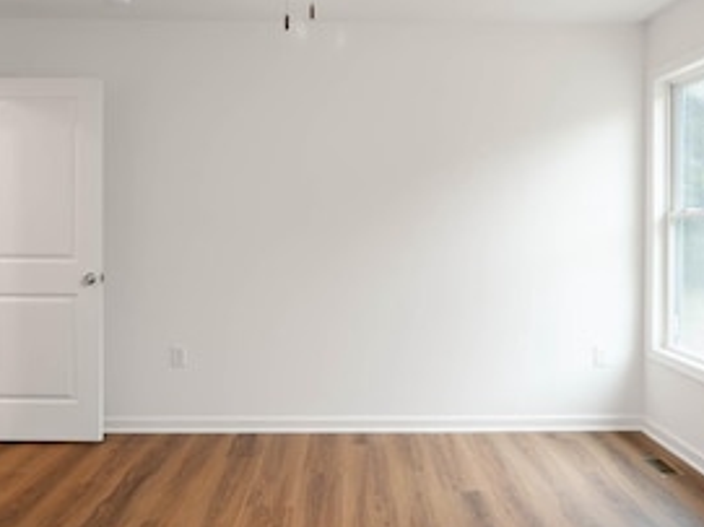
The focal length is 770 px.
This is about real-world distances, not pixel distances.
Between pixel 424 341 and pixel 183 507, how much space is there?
1.86 meters

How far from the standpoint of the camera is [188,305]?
4.72 m

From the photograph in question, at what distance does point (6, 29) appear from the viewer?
4.61m

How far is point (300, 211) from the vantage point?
4.71 metres

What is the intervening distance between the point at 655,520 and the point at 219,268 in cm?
273

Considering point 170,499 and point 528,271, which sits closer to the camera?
point 170,499

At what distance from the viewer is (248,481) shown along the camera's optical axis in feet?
12.5

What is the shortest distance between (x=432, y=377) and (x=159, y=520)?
6.56ft

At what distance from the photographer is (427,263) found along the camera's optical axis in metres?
4.73

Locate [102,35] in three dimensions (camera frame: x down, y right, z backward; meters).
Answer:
(-1.39, -1.51, -4.62)

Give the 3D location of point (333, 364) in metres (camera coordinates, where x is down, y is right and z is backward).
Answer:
(0.62, -0.11, -4.76)

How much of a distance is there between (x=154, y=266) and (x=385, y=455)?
1787mm

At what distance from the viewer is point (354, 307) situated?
4.74 metres

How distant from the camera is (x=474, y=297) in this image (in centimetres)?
475

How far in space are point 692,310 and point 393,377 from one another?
69.8 inches

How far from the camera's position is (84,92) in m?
4.37

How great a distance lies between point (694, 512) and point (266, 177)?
289cm

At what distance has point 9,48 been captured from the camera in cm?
462

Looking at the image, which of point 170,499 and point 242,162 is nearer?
point 170,499

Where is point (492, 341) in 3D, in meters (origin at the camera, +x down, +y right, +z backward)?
(0.47, 0.86, -4.76)

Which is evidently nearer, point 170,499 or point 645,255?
point 170,499
